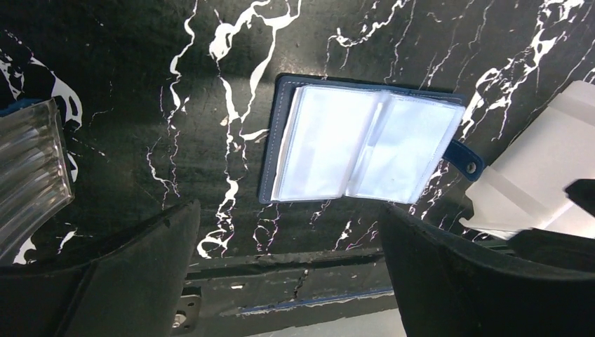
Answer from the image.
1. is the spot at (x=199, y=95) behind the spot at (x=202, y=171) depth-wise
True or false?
False.
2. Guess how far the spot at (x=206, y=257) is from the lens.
Roughly 27.0 cm.
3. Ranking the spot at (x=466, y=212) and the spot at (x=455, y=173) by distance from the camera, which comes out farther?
The spot at (x=466, y=212).
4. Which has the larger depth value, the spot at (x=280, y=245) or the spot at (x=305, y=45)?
The spot at (x=280, y=245).
